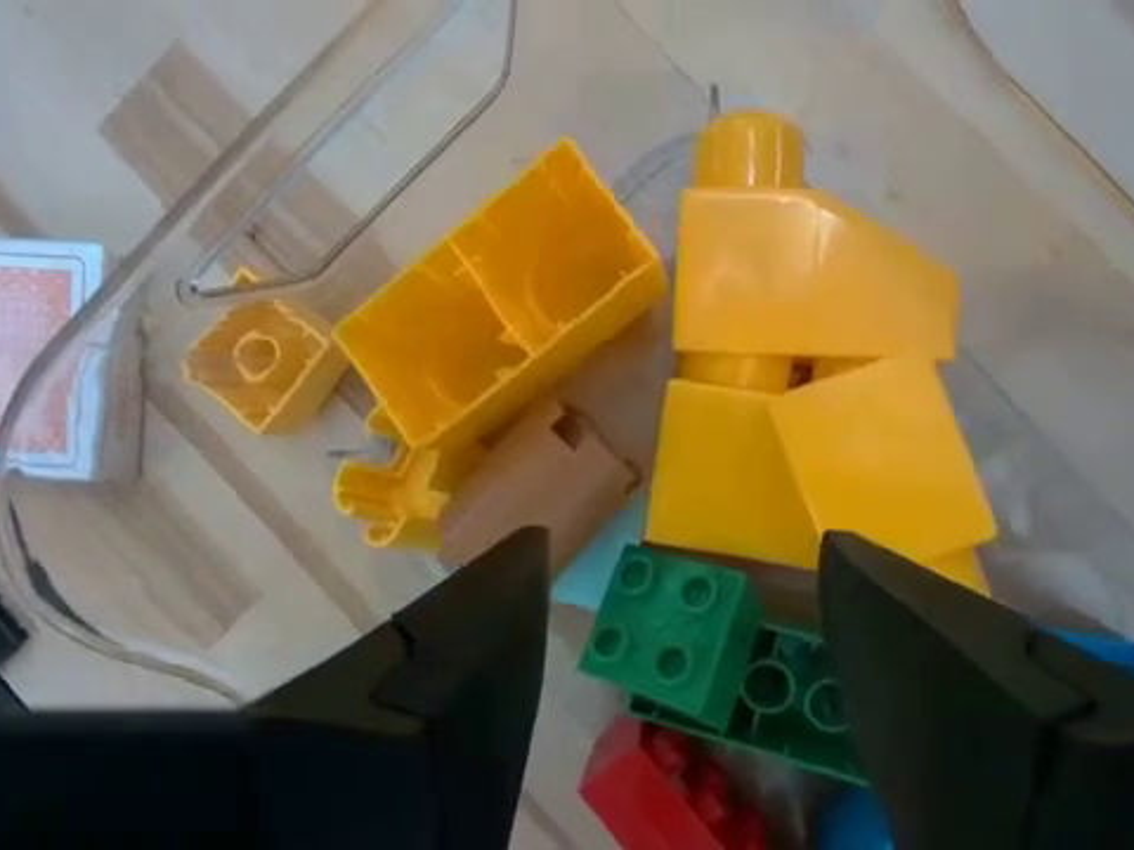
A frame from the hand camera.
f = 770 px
The longest side of the yellow plastic brick near [480, 327] is approximately 3 in.
